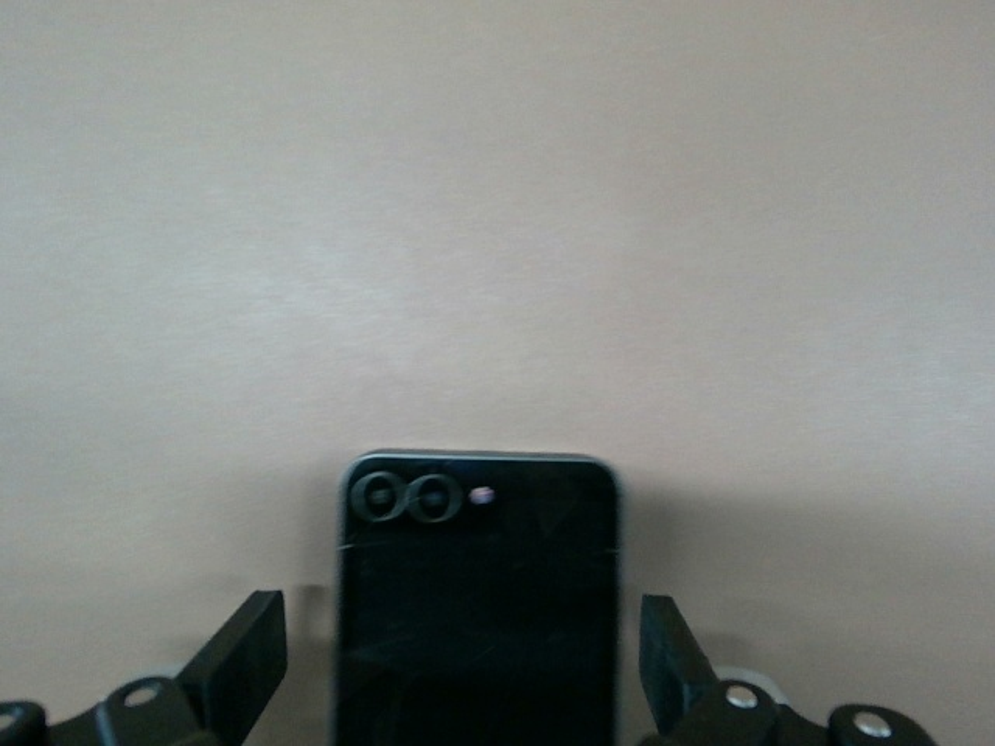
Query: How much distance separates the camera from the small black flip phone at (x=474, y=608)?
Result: 14.8 cm
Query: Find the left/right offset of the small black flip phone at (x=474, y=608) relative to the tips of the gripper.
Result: right by 0.4 cm
